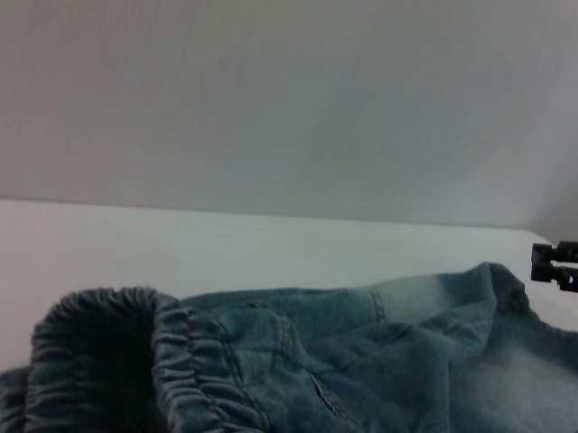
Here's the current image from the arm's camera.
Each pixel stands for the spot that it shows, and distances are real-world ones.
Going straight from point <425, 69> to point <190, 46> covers 24.3 centimetres.
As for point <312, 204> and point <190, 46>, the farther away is point <312, 204>.
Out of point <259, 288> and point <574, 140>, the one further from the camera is point <574, 140>.
